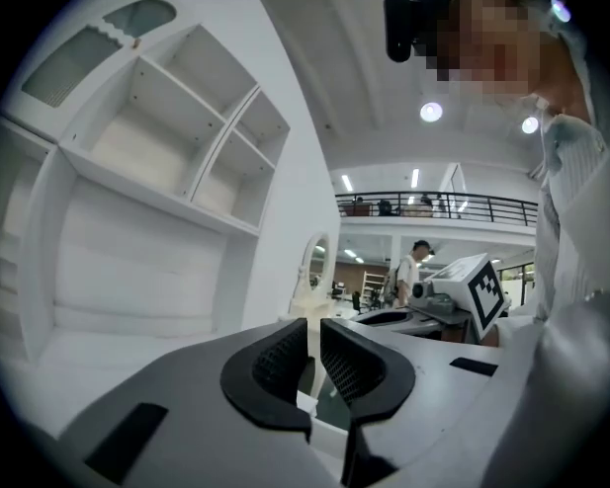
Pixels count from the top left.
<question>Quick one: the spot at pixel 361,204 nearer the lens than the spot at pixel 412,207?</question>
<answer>Nope</answer>
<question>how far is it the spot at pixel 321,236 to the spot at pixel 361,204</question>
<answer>Approximately 3.23 m</answer>
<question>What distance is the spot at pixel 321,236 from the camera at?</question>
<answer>Approximately 1.59 m</answer>
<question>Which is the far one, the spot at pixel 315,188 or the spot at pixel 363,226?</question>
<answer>The spot at pixel 363,226</answer>
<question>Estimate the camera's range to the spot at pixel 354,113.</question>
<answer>Approximately 3.38 m</answer>
